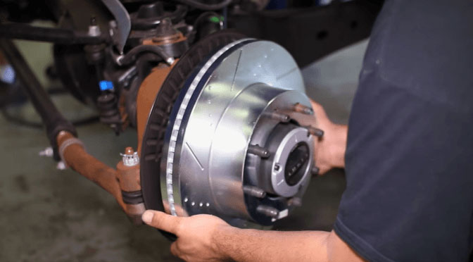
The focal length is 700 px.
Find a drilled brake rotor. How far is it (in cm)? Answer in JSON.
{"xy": [229, 134], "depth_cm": 119.7}
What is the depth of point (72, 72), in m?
1.65
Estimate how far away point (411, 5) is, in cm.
91.9
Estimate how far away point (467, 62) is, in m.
0.91
